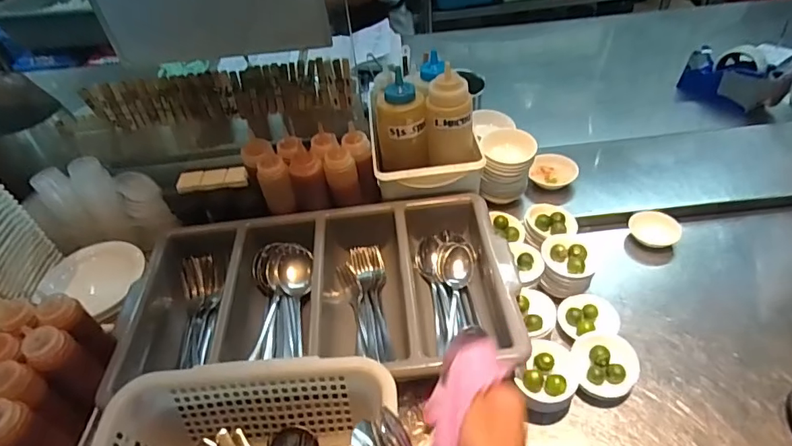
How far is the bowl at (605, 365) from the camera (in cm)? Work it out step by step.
Opposite edges: (605, 333), (605, 407)
Physical size ≈ 9.0 cm
Apparent size = 407 − 333 = 74 px
Focal length ≈ 490 px
Distance from the camera = focal length × physical size / apparent size = 490 × 9.0 / 74 = 59.6 cm
